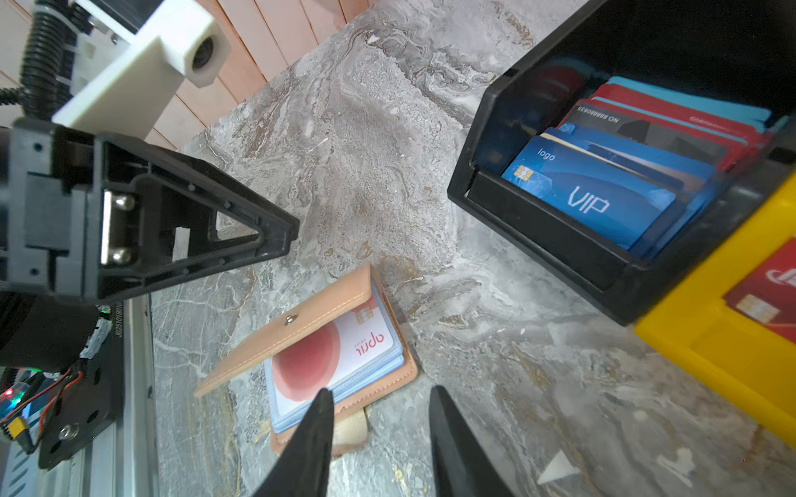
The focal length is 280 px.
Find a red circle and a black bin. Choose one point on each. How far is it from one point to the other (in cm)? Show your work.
Red circle: pixel (305, 365), depth ≈ 18.5 cm
Black bin: pixel (673, 45), depth ≈ 18.7 cm
Gap in the image plane ≈ 31.9 cm
Depth gap = 18.7 − 18.5 = 0.2 cm
Total distance = √(gap in the image plane² + depth gap²) = √(31.9² + 0.2²) = 31.9 cm
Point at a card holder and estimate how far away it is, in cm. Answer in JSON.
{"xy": [349, 292], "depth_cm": 15.1}
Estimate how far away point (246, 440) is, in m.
0.188
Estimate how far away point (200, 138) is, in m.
0.443
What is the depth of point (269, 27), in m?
0.475
